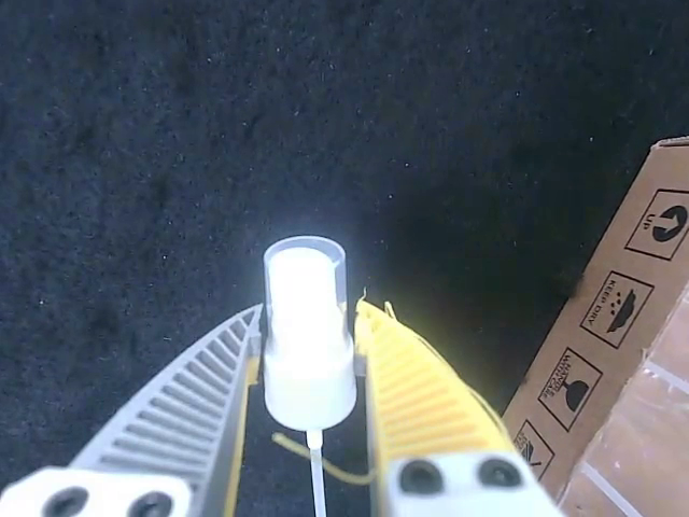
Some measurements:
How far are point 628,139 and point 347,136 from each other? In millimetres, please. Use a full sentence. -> The direct distance between point 628,139 and point 347,136 works out to 100 mm.
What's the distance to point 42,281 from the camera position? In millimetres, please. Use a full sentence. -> Point 42,281 sits 180 mm from the camera.
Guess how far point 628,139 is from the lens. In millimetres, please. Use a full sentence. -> Measured from the camera, point 628,139 is 174 mm away.
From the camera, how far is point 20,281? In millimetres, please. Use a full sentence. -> The z-distance from the camera to point 20,281 is 179 mm.
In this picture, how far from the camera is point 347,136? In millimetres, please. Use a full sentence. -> Measured from the camera, point 347,136 is 172 mm away.
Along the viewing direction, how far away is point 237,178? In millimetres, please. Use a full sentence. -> The picture puts point 237,178 at a depth of 174 mm.
